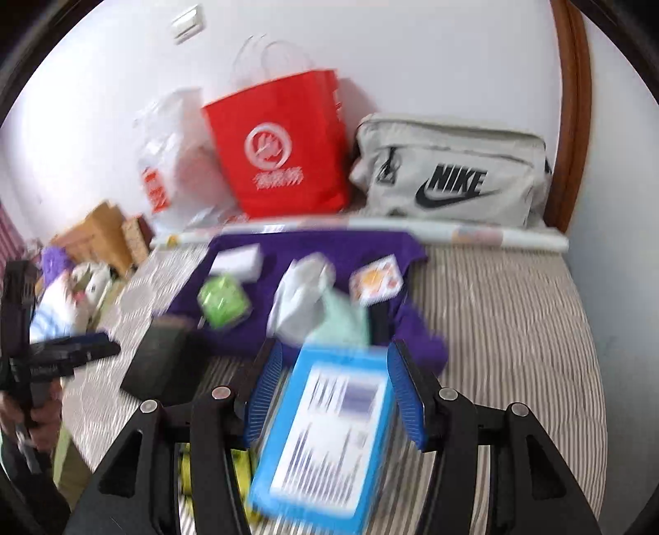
Farther one, the surface at (391, 229) or the mint cloth located at (344, 317)? Answer: the surface at (391, 229)
Farther one, the fruit-print sachet located at (377, 280) or the blue box located at (325, 436)? Answer: the fruit-print sachet
Farther one, the surface at (270, 269) or the rolled mat located at (473, 237)? Answer: the surface at (270, 269)
Farther one, the surface at (421, 359) or the surface at (393, 154)? Answer: the surface at (393, 154)
Farther one, the surface at (428, 93) or the surface at (125, 270)? Answer: the surface at (125, 270)
How far does the camera sit from the surface at (361, 289), in cm? Answer: 32 cm
how far the mint cloth located at (344, 317) from the fruit-print sachet located at (377, 280)
(in cm) Answer: 8 cm
